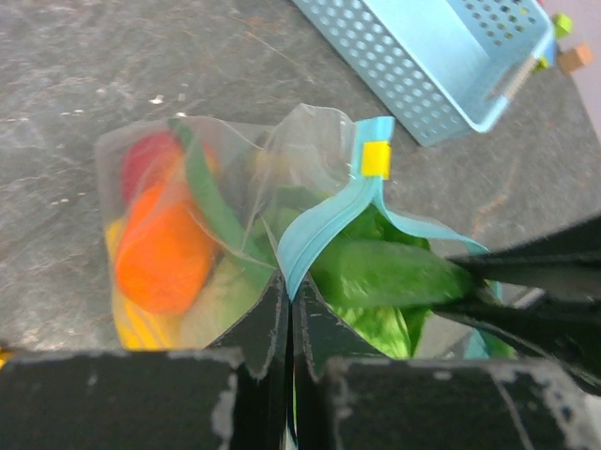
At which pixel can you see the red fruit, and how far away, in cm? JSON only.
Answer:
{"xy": [145, 159], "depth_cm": 35.2}

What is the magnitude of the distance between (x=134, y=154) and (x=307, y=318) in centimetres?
30.4

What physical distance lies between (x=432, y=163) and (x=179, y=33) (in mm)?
308

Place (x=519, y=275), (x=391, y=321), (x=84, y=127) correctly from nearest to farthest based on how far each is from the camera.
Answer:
1. (x=519, y=275)
2. (x=391, y=321)
3. (x=84, y=127)

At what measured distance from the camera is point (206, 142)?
0.375m

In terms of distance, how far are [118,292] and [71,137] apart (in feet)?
0.443

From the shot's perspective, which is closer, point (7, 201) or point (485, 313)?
point (485, 313)

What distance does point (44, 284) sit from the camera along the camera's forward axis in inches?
12.22

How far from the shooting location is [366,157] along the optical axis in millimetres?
165

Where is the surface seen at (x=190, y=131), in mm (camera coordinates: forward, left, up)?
(372, 101, 86)

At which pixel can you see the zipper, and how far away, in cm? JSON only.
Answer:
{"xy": [317, 223], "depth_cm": 14.7}

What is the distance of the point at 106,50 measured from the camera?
1.161 ft

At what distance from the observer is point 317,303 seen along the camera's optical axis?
109mm

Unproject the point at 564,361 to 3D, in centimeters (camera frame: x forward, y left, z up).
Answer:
(13.4, -8.8, -4.5)

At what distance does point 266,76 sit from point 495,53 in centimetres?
32.3

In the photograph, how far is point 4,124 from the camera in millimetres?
315

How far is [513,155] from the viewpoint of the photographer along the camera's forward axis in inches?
21.27

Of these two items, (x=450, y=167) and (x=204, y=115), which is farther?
(x=450, y=167)

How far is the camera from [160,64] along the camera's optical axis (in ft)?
1.218
